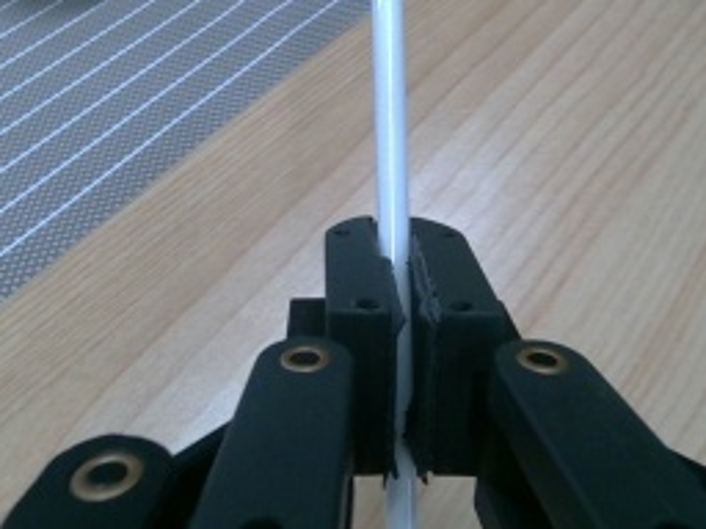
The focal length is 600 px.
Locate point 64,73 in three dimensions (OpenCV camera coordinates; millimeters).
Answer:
(-97, -64, 202)

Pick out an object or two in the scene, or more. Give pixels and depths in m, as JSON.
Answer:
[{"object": "stick", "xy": [390, 100], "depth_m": 0.099}]

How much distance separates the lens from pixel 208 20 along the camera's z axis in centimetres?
21.6

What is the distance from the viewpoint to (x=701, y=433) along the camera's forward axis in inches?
5.74

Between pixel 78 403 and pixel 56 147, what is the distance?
0.277 ft

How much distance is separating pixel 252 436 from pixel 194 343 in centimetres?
9.9

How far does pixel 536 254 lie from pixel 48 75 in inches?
6.64

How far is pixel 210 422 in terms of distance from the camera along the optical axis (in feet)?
0.477

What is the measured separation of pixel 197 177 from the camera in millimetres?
182

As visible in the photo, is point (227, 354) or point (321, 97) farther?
point (321, 97)

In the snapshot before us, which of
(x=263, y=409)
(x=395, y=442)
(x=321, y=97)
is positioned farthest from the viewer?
(x=321, y=97)

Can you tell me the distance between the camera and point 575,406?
0.218 feet

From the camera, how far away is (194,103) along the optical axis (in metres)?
0.196

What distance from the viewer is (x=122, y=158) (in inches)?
7.26

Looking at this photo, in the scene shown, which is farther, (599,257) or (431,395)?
(599,257)

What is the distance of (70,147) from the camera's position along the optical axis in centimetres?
18.6

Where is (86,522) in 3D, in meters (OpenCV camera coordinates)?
(-0.024, 0.023, 0.053)

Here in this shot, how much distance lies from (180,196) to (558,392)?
0.137m
